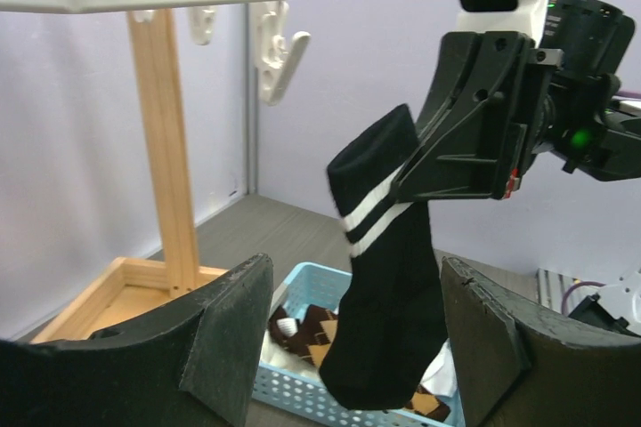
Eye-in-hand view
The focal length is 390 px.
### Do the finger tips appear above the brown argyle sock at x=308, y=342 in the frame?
yes

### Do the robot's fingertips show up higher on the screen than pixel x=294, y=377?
yes

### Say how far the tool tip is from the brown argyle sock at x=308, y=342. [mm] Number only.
400

